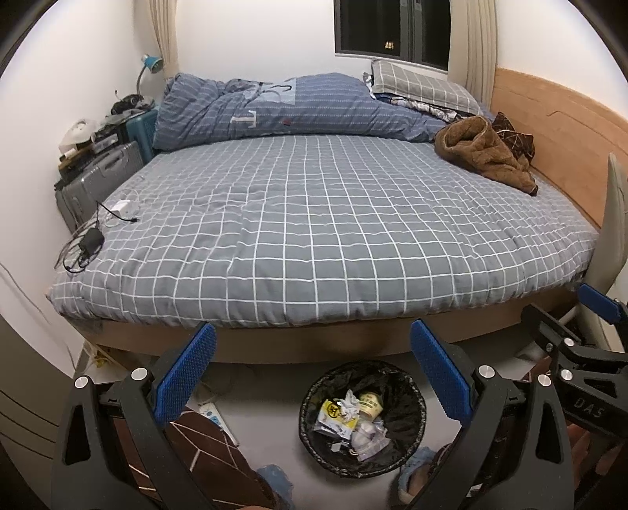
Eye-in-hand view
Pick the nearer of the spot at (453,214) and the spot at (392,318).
The spot at (392,318).
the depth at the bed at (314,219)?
Approximately 49.8 cm.
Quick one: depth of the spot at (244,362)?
Approximately 52.2 cm.
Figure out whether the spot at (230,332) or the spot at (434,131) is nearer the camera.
The spot at (230,332).
